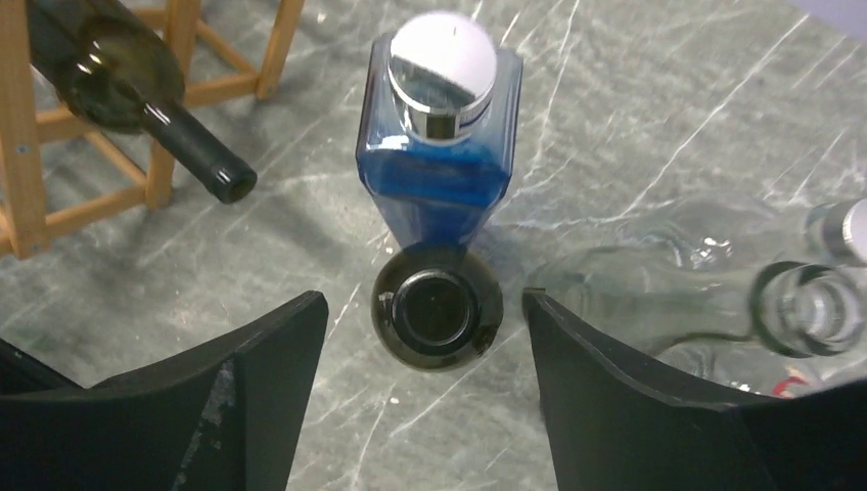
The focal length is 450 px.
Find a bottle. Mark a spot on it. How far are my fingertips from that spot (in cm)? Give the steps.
Where the fingertips would meet: pixel (424, 299), depth ≈ 14.9 cm
Bottle: pixel (100, 56), depth ≈ 27.1 cm
Forward = object depth − fingertip depth = 27.1 − 14.9 = 12.2 cm
Right of the fingertips ≈ -20.5 cm
Down from the fingertips ≈ -13.4 cm
Distance = √(forward² + right² + down²) = √(12.2² + (-20.5)² + (-13.4)²) = 27.4 cm
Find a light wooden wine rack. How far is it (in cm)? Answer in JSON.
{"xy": [31, 225], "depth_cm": 32.7}
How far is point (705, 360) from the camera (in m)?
0.40
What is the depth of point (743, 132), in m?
0.46
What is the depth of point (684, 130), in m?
0.46
